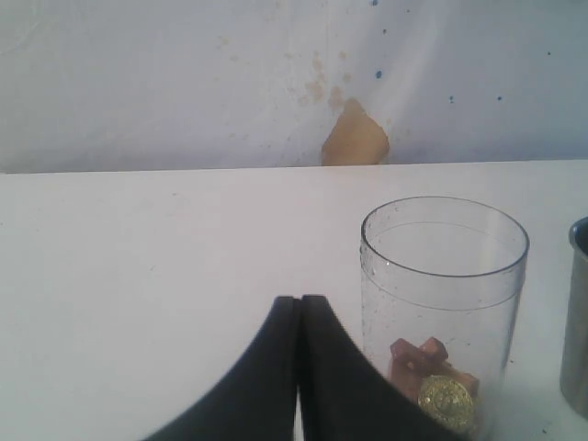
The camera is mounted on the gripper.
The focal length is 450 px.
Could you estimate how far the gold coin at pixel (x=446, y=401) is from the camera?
Around 0.251 metres
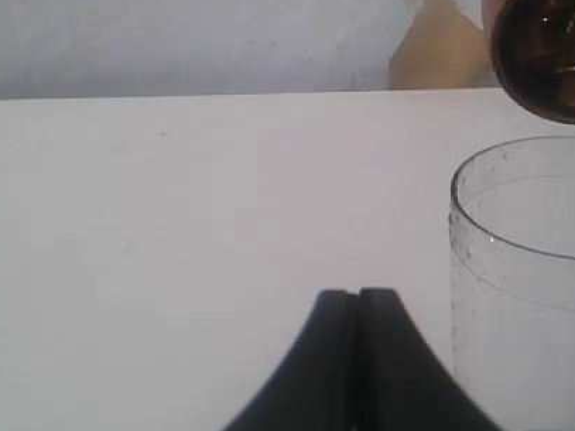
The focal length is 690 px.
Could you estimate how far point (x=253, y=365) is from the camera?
Around 0.391 metres
